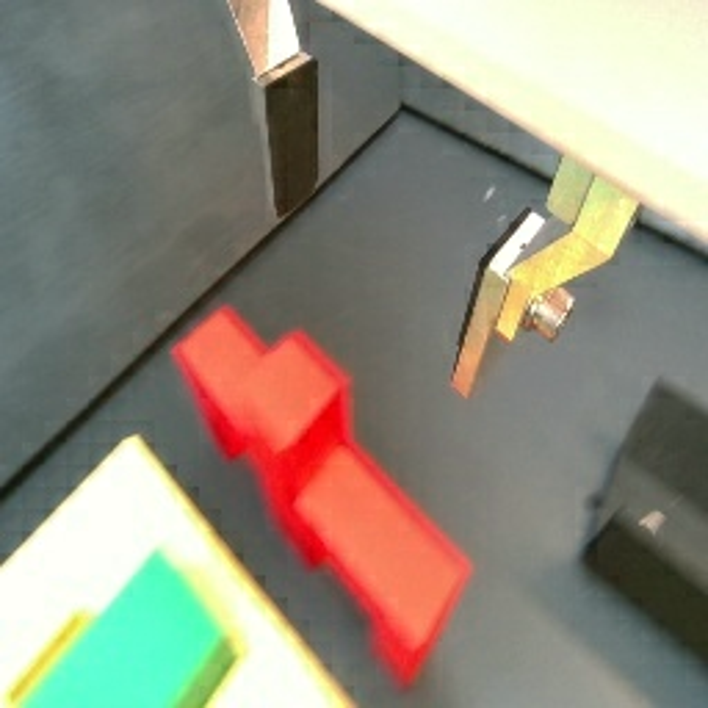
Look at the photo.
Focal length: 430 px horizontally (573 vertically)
Seen from the camera, which is farther off, the point at x=482, y=396 or the point at x=289, y=239?
the point at x=289, y=239
Of the point at x=76, y=515 and the point at x=396, y=192, is the latter farther from the camera? Write 1 for yes and 0 for no.
1
Find the distance between the point at x=172, y=493 and the camera. Report lengths in centimetres.
19.6 centimetres
Find the distance between the point at x=678, y=289 and the camera. Report lengths in centimetres.
32.3 centimetres
Tell me how far into the scene the point at x=643, y=225 sits, measured from the camera. Report lengths in centimetres.
35.3 centimetres
How far is the point at x=76, y=515 away from the point at x=396, y=192? Report lengths in centimetres.
30.5 centimetres
